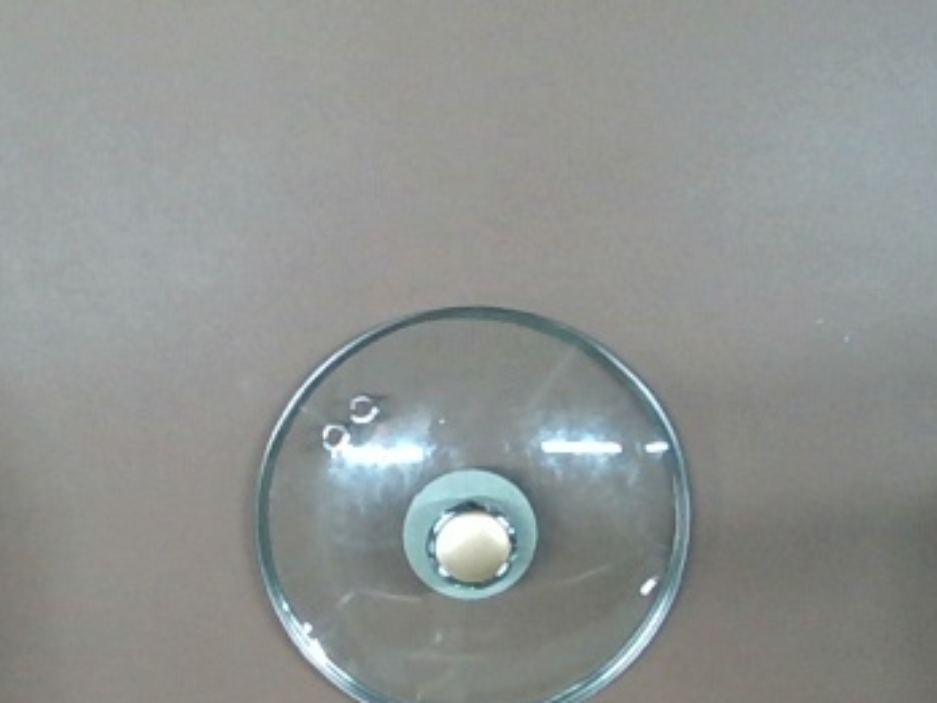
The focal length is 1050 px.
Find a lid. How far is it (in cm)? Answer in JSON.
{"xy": [472, 515], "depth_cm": 52.9}
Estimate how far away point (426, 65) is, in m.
0.548
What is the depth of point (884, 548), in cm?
57.5
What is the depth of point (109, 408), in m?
0.589
